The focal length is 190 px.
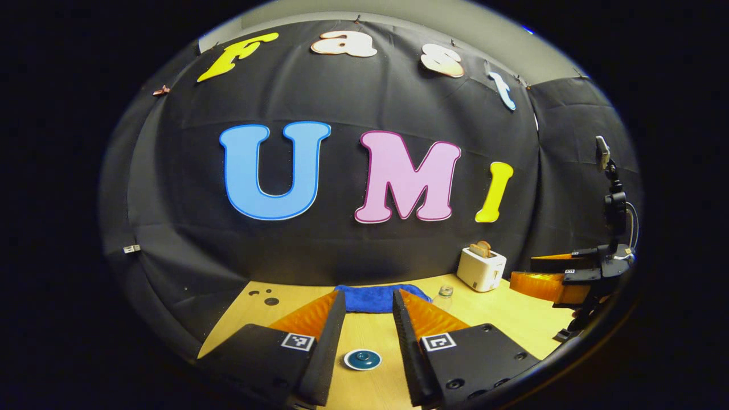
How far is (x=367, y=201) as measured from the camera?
0.558 meters

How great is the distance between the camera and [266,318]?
1.401 feet

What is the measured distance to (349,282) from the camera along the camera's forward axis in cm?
66.0

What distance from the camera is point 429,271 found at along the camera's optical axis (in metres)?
0.692

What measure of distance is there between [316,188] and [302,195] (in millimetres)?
50

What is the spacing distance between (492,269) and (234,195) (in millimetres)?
934

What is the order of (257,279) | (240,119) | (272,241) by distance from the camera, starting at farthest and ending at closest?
(257,279) > (272,241) > (240,119)

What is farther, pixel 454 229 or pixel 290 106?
pixel 454 229

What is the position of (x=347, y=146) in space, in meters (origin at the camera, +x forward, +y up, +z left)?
(0.508, 0.205, 0.053)

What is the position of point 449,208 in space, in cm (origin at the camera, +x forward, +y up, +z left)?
(60.4, -0.4, -30.1)

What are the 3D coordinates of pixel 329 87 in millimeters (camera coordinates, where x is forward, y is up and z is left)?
(456, 435, 113)

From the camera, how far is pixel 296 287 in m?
0.649

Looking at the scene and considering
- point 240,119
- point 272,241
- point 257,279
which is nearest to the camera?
point 240,119

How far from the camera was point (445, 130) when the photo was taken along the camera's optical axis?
547mm

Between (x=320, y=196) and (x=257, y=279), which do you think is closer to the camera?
(x=320, y=196)

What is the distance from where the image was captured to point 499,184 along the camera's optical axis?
0.614 meters

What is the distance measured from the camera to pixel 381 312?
1.669 feet

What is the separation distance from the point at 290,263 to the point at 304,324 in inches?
23.01

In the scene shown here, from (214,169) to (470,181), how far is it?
0.885m

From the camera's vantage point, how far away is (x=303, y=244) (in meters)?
0.568

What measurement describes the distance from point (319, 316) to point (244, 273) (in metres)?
0.729

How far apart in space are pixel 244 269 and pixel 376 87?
91.0 centimetres
